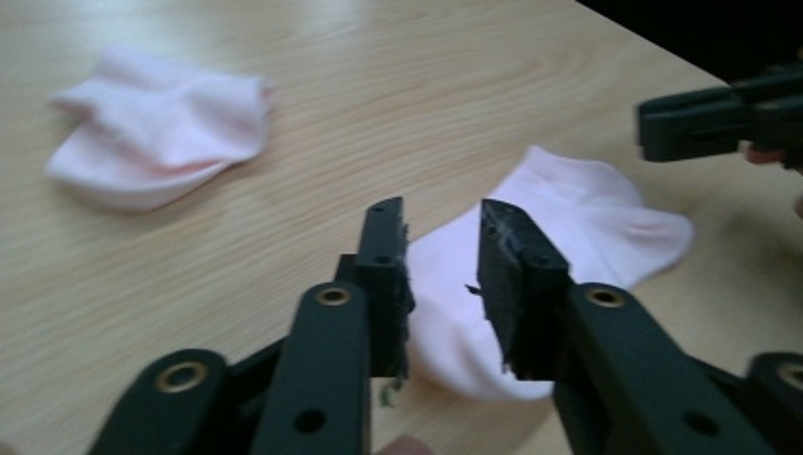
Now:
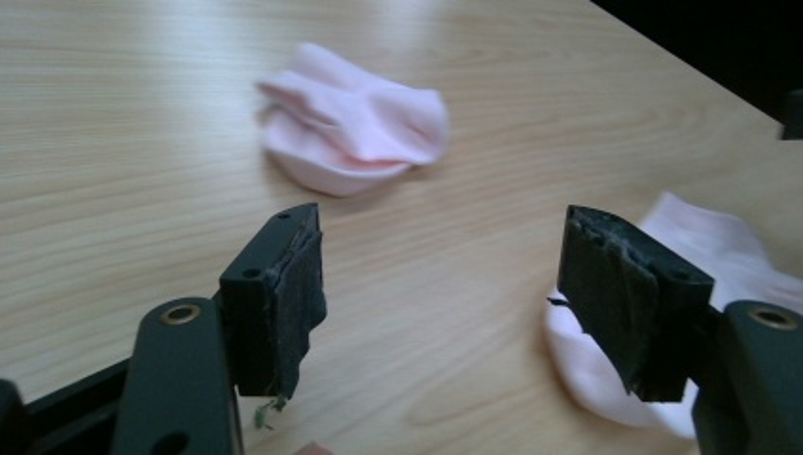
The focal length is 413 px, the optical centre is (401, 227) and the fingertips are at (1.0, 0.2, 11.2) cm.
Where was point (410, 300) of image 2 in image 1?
[212, 313]
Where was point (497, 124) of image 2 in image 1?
[352, 100]
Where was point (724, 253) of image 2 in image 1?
[588, 199]
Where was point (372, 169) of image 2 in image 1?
[181, 175]
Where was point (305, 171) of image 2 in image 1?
[94, 192]
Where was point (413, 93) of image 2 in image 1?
[233, 84]
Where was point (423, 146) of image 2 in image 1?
[244, 141]
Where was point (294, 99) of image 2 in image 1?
[83, 113]
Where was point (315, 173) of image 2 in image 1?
[104, 192]
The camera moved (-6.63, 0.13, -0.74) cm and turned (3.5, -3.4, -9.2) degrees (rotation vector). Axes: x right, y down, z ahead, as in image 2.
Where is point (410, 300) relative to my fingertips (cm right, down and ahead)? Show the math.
Same point in image 1: (212, 313)
Lens distortion: small
With the camera's turn undone = (212, 313) rotated by (-3.5, 3.4, 9.2) degrees = (226, 308)
Shift in x = 226 - 410 = -184 px
Pixels from centre = 226 - 401 = -175 px
Depth = (focal length * move right - pixels from centre * move ahead) / shift = (413 * (-6.63) - (-175) * (-0.74)) / (-184) = (-2738.19 - 129.5) / (-184) = -2867.69 / (-184) = 15.6 cm
Right of the camera = (x - centre x) * depth / focal length = (410 - 401) * 15.6 / 413 = 0.3 cm
Down from the camera = (y - centre y) * depth / focal length = (300 - 227) * 15.6 / 413 = 2.8 cm
From the fingertips = (right, down, depth) - fingertips = (0.3, 2.8, 15.6) - (1.0, 0.2, 11.2) = (-0.7, 2.6, 4.4) cm
Would the fingertips close on that exact spot? no
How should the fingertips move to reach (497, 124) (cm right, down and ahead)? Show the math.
Same point in image 1: (352, 100)
Lens distortion: small
With the camera's turn undone = (352, 100) rotated by (-3.5, 3.4, 9.2) degrees = (396, 123)
Shift in x = 396 - 497 = -101 px
Pixels from centre = 396 - 401 = -5 px
Depth = (focal length * move right - pixels from centre * move ahead) / shift = (413 * (-6.63) - (-5) * (-0.74)) / (-101) = (-2738.19 - 3.7) / (-101) = -2741.89 / (-101) = 27.1 cm
Right of the camera = (x - centre x) * depth / focal length = (497 - 401) * 27.1 / 413 = 6.3 cm
Down from the camera = (y - centre y) * depth / focal length = (124 - 227) * 27.1 / 413 = -6.8 cm
From the fingertips = (right, down, depth) - fingertips = (6.3, -6.8, 27.1) - (1.0, 0.2, 11.2) = (5.3, -7.0, 15.9) cm
Would the fingertips close on that exact spot? no
